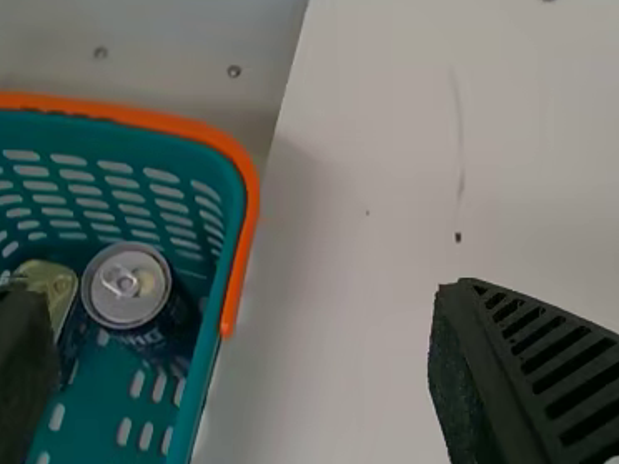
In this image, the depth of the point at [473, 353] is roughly 99 millimetres.
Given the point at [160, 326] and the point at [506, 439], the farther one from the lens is the point at [160, 326].
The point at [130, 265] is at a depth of 388 millimetres.
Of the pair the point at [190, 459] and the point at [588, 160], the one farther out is the point at [588, 160].
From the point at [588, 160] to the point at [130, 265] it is 298 millimetres.
